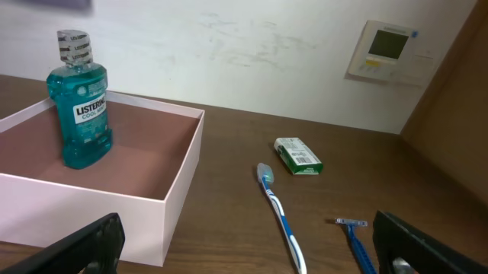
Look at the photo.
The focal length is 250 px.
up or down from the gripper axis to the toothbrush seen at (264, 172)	down
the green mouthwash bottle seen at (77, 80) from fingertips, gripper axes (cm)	19 to the left, 1 up and 21 forward
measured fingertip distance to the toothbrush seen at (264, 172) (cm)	30
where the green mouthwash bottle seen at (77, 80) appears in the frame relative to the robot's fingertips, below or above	above
